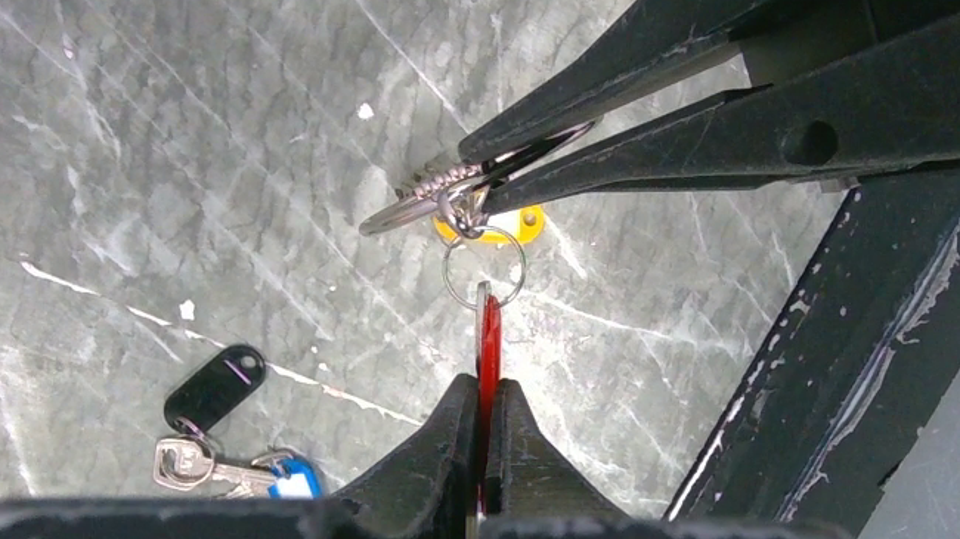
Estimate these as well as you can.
Does dragging the black tag at (217, 389) leftward take it away from the middle of the image?
yes
Swinging the camera left or right would put the black tag at (217, 389) farther from the centre of view. Which is it?
right
